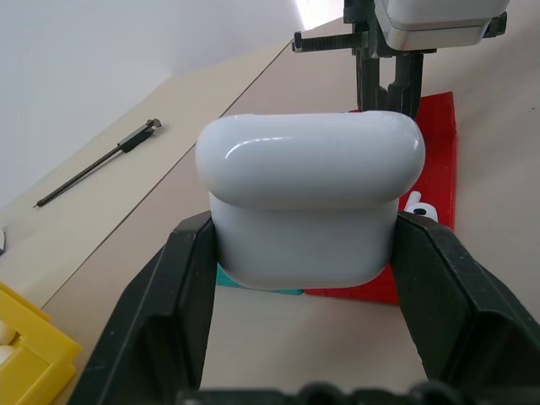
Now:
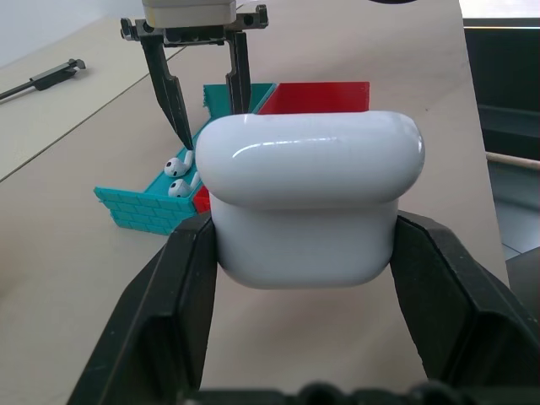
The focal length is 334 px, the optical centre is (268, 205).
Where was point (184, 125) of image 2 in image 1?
hidden
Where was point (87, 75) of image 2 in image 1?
[163, 132]
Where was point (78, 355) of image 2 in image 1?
out of view
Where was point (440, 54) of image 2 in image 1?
[535, 40]
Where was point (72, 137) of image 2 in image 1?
[156, 193]
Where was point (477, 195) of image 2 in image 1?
out of view
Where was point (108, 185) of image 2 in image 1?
hidden
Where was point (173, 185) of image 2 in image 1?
hidden
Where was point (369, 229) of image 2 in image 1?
moved
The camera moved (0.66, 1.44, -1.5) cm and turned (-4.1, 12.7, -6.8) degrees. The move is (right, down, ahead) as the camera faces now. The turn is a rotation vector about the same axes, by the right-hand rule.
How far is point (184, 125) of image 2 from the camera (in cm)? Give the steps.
Same point in image 1: hidden, so can't triangulate
Depth ≈ 22.8 cm
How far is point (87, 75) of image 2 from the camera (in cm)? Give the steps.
Same point in image 1: (163, 132)
Lens distortion: small
Corrected for the turn = (163, 132) rotated by (4.1, -12.7, 6.8) degrees = (83, 79)
Shift in x = 83 − 87 = -4 px, too small to triangulate
Depth ≈ 48.0 cm
